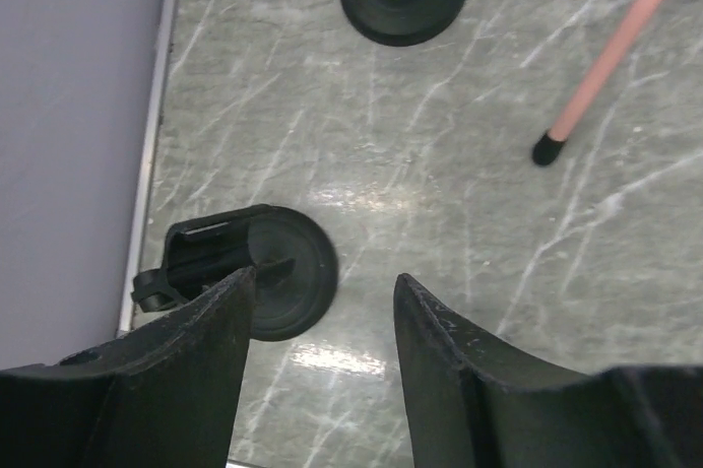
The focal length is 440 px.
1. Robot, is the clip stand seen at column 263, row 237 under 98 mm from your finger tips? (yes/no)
no
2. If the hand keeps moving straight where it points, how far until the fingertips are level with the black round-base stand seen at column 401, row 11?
284 mm
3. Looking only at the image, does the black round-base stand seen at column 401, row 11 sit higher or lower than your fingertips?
higher
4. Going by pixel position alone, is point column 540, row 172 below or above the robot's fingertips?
above
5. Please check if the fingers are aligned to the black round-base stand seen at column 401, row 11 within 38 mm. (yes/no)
no
